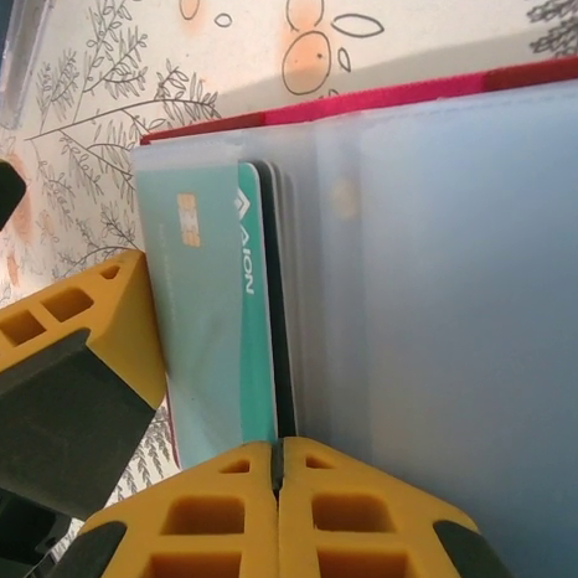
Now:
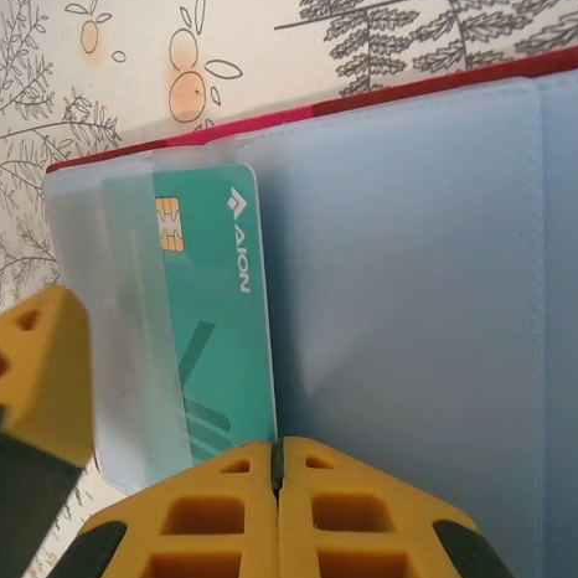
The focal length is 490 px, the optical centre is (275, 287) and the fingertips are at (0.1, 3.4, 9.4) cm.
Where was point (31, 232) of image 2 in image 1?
[116, 220]
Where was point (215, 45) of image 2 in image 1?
out of view
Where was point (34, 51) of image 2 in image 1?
[127, 23]
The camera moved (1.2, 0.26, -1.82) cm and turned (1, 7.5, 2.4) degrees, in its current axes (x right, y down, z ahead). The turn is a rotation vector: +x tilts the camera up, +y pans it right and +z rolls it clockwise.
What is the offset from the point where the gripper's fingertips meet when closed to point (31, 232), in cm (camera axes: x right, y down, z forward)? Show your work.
Same point in image 1: (116, 220)
Lens distortion: small
With the camera's turn undone = (116, 220) rotated by (-1, -7.5, -2.4) degrees = (39, 234)
Shift in x = 39 - 31 = 8 px, too small to triangulate
Estimated depth ≈ 17.7 cm
Right of the camera = (x - centre x) × depth / focal length = (31 - 275) × 17.7 / 490 = -8.8 cm
Down from the camera = (y - centre y) × depth / focal length = (232 - 287) × 17.7 / 490 = -2.0 cm
From the fingertips = (right, down, depth) - fingertips = (-8.8, -2.0, 17.7) - (0.1, 3.4, 9.4) = (-8.9, -5.4, 8.3) cm
If I closed now, would that point be between the fingertips? no
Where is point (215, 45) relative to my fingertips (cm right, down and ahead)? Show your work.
Same point in image 1: out of view, so can't triangulate
Estimated depth ≈ 10.2 cm
Right of the camera = (x - centre x) × depth / focal length = (215 - 275) × 10.2 / 490 = -1.2 cm
Down from the camera = (y - centre y) × depth / focal length = (45 - 287) × 10.2 / 490 = -5.0 cm
From the fingertips = (right, down, depth) - fingertips = (-1.2, -5.0, 10.2) - (0.1, 3.4, 9.4) = (-1.3, -8.4, 0.8) cm
If I closed now, would that point be between the fingertips? no
